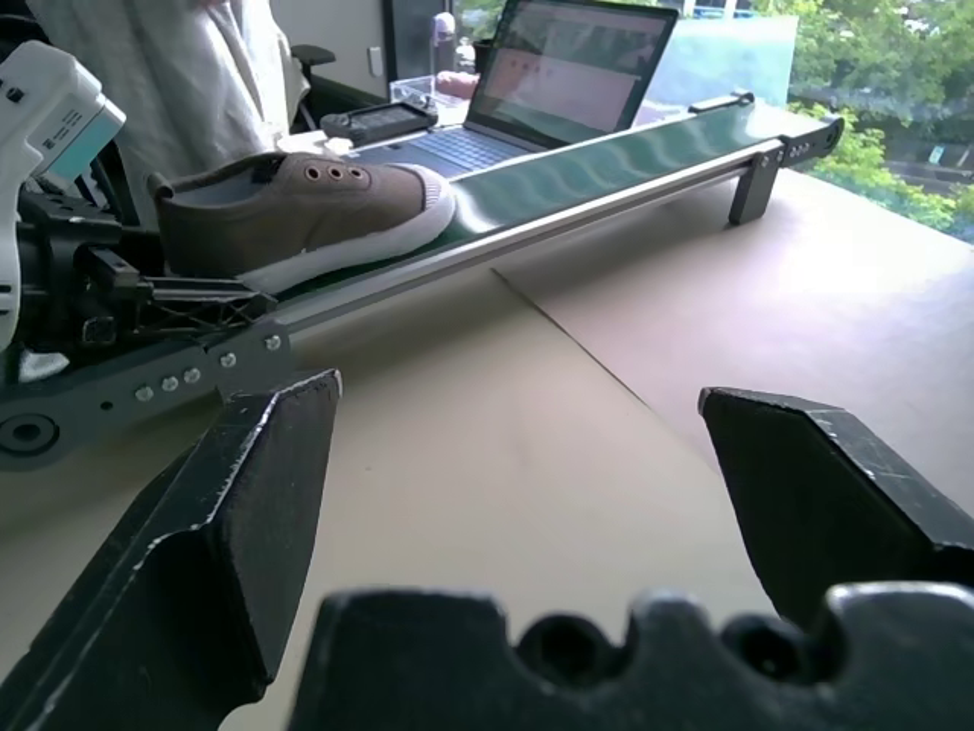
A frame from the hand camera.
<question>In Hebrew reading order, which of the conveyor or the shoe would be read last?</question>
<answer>the conveyor</answer>
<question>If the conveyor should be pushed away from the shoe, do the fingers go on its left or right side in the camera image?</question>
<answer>right</answer>
